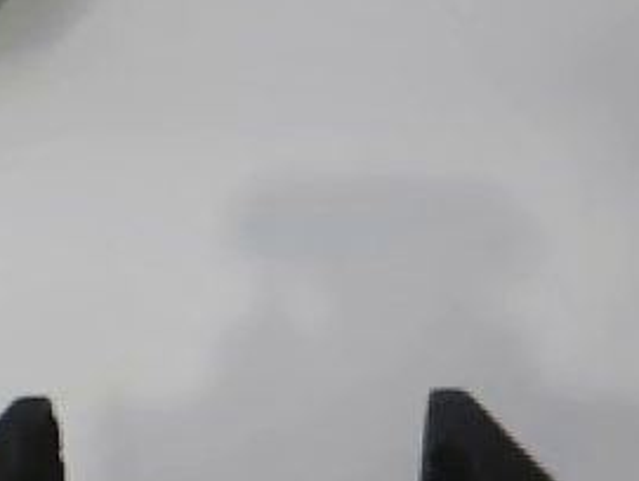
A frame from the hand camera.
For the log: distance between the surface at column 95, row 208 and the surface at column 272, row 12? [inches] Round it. I'd say 4 inches.
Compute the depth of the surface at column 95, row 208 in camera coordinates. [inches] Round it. It's 16 inches away.
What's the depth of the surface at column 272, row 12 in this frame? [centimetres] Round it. Depth: 46 centimetres.
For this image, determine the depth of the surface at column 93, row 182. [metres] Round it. Approximately 0.41 metres.
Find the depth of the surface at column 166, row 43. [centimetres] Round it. I'd say 45 centimetres.
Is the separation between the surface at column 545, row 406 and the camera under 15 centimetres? no
